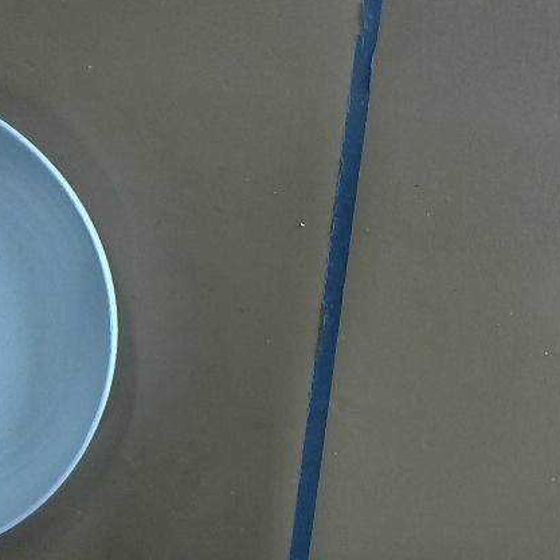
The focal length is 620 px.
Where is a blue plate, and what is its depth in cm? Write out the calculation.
Position in the image: (28, 306)
Edge pixels: (28, 143), (28, 513)
Apparent size = 513 - 143 = 370 px
Real size ≈ 17.2 cm
Depth = focal length × real size / apparent size = 620 × 17.2 / 370 = 28.8 cm
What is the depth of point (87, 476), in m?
0.315
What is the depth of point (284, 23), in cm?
29.9
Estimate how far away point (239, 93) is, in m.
0.302
